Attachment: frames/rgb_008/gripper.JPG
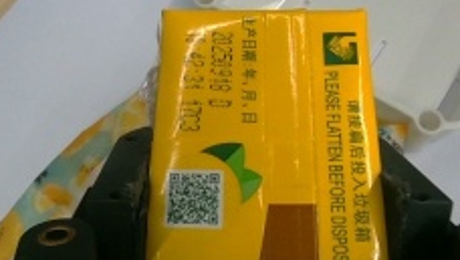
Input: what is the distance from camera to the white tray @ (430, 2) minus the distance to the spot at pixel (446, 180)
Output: 4 centimetres behind.
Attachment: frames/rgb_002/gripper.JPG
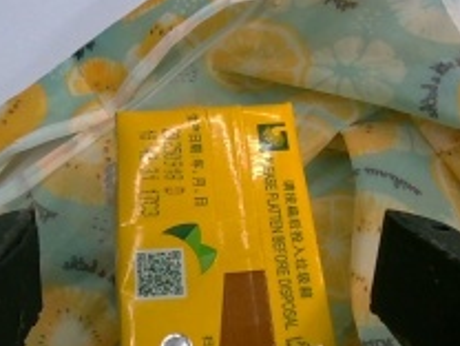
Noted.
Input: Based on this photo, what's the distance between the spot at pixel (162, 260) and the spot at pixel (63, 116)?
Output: I'd say 13 centimetres.
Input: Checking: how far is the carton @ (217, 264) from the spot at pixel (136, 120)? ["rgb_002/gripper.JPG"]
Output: They're about 4 centimetres apart.
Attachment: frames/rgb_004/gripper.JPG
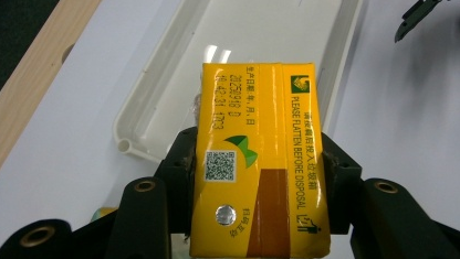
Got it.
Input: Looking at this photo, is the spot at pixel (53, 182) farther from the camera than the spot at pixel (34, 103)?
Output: nope
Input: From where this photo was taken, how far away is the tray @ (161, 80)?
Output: That's 30 centimetres.
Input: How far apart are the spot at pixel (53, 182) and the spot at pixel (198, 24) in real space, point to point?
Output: Just about 26 centimetres.
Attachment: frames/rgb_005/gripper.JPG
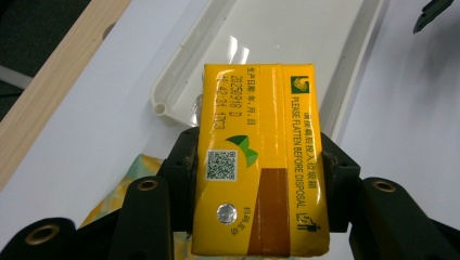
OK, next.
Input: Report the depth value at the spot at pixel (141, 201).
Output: About 6 centimetres.
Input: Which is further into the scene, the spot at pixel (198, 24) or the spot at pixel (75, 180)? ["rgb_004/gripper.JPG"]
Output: The spot at pixel (198, 24) is the more distant one.
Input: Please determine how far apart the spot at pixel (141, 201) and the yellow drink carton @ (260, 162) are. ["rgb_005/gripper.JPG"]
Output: Around 4 centimetres.
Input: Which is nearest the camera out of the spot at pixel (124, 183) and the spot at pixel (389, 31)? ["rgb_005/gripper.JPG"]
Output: That would be the spot at pixel (124, 183).
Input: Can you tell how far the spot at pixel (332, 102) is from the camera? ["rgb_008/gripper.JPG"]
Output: Maybe 8 centimetres.
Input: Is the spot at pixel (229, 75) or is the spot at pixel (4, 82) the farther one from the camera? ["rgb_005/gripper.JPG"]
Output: The spot at pixel (4, 82) is the farther one.
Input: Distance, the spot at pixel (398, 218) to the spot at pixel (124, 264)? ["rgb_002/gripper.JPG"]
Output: Just about 5 centimetres.
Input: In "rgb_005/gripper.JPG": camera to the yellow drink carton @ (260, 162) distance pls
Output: Maybe 8 centimetres.
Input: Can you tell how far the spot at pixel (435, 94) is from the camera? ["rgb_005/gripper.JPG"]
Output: Looks like 28 centimetres.
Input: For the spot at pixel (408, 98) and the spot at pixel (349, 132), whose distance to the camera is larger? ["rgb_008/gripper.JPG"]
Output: The more distant is the spot at pixel (408, 98).
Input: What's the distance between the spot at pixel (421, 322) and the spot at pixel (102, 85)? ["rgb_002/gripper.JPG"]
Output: Looks like 16 centimetres.
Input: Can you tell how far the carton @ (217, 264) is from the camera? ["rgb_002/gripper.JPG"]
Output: Looks like 9 centimetres.
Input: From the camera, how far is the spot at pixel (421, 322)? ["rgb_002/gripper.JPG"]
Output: The depth is 9 centimetres.
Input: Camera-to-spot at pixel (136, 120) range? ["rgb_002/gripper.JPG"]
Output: Estimated at 10 centimetres.
